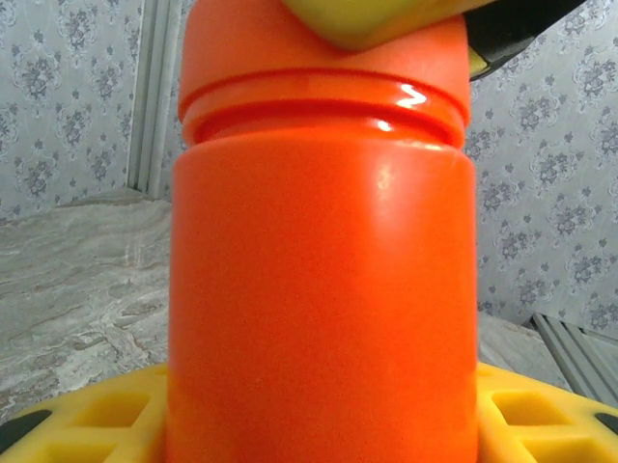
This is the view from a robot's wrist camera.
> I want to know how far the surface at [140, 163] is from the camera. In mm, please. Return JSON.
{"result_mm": 679}
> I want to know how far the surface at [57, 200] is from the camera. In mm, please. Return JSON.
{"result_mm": 547}
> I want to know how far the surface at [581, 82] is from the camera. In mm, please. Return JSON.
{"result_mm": 521}
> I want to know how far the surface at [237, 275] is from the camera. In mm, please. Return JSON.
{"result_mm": 49}
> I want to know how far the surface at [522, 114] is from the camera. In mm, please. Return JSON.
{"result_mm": 547}
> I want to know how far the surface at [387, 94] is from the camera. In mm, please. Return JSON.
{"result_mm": 50}
